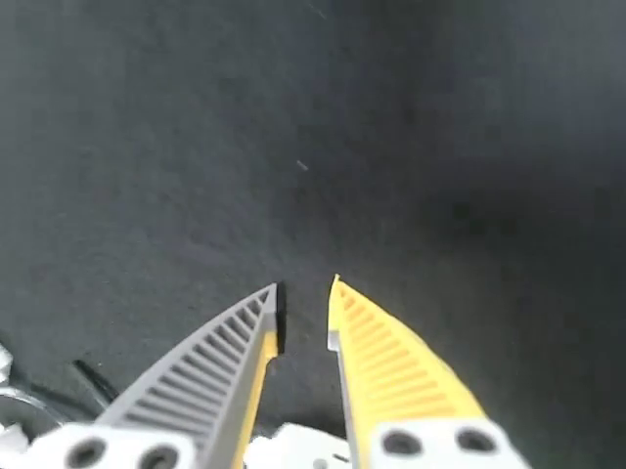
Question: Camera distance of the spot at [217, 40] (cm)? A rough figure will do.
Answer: 20

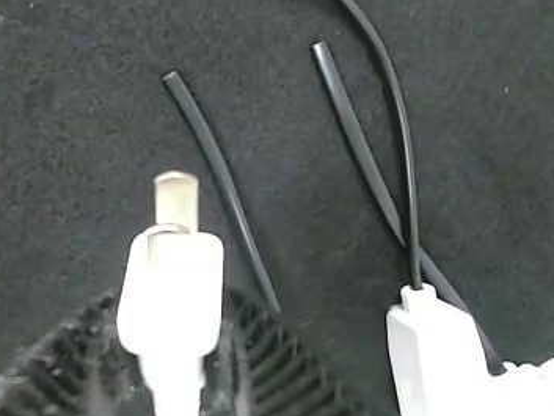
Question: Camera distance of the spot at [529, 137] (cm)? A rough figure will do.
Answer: 24

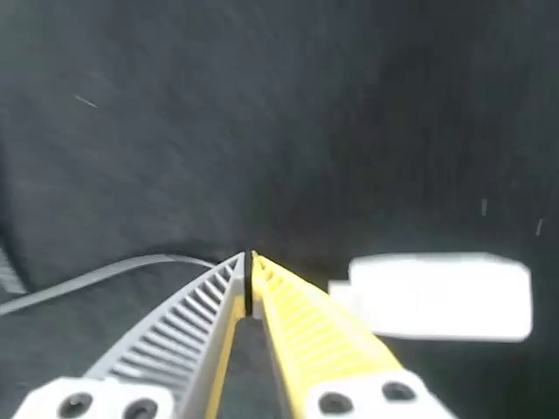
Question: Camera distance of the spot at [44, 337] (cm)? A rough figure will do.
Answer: 16

